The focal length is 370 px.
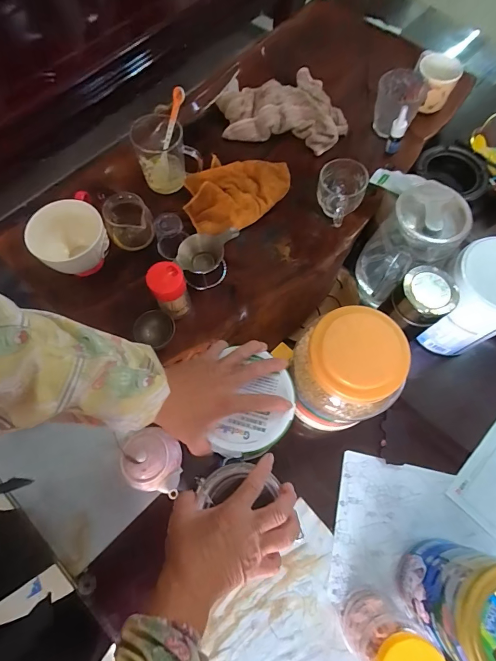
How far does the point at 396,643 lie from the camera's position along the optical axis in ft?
1.21

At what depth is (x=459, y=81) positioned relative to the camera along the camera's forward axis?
0.67 metres

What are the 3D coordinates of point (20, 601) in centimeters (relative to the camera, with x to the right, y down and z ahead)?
(-37.4, 44.5, 61.0)

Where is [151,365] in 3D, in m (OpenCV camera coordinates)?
(-0.088, 0.032, 0.340)

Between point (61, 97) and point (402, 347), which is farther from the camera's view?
point (61, 97)

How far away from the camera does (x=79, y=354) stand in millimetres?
309

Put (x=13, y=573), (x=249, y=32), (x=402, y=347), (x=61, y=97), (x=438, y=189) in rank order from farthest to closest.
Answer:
(x=249, y=32), (x=61, y=97), (x=13, y=573), (x=438, y=189), (x=402, y=347)

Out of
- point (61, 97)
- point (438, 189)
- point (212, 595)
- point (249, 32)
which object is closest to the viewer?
point (212, 595)

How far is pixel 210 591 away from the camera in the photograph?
0.32 meters

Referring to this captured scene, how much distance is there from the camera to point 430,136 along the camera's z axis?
705 mm

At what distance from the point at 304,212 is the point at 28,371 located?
53.3cm

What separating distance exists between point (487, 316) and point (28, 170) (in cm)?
129.2

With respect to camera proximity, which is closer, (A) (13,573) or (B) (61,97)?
(A) (13,573)

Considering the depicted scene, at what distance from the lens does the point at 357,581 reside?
53.6cm

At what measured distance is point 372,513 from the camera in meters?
0.57

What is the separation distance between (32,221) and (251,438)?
1.483 ft

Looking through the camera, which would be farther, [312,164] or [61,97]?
[61,97]

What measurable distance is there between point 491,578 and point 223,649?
0.35m

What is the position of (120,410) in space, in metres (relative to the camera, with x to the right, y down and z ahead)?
(-0.113, 0.071, 0.330)

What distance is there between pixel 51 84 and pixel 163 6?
1.376 feet

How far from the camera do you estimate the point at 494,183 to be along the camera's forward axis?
71.4 cm

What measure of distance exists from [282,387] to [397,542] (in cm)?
33.0

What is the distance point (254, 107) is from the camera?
719 millimetres
